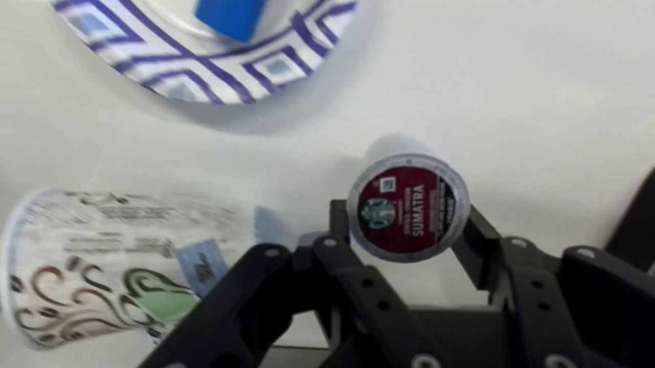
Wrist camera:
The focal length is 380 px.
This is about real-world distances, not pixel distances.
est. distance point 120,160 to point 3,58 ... 3.2 in
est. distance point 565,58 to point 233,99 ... 7.4 in
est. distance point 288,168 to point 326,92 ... 2.1 in
